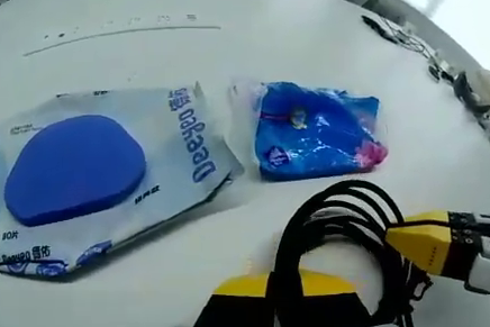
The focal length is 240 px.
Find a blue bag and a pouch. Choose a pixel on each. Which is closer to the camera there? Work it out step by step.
Blue bag: at (318, 132), depth ≈ 20.2 cm
Pouch: at (84, 174), depth ≈ 10.9 cm
Compare the depths: 10.9 < 20.2
Answer: pouch
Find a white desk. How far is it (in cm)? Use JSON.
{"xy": [118, 17], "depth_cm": 23.3}
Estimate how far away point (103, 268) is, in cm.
9.8
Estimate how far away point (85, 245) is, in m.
0.092
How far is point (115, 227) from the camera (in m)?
0.105
